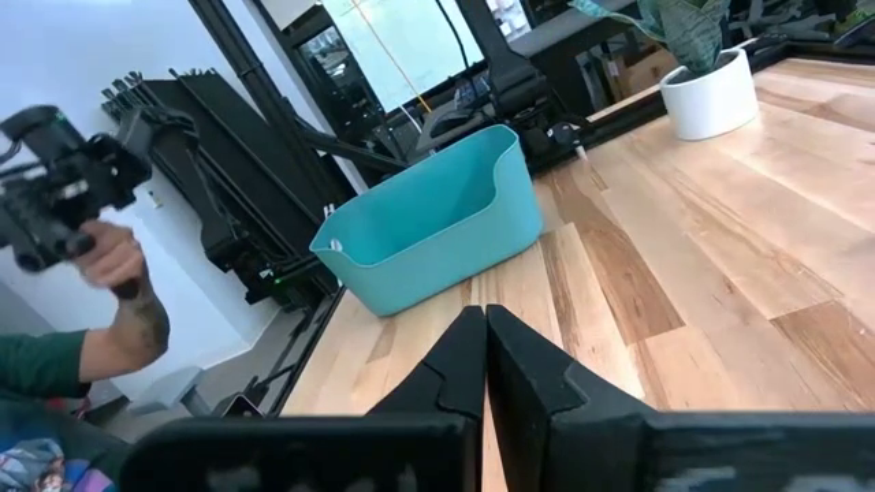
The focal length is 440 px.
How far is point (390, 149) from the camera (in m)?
3.60
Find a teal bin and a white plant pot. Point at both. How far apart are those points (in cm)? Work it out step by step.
Teal bin: pixel (475, 224), depth ≈ 47.0 cm
White plant pot: pixel (712, 107), depth ≈ 51.3 cm
Difference in the image plane ≈ 31.4 cm
Depth difference = 51.3 - 47.0 = 4.3 cm
Straight-line distance = √(difference in the image plane² + depth difference²) = √(31.4² + 4.3²) = 31.7 cm
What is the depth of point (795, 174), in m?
0.39
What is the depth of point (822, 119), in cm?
44.5
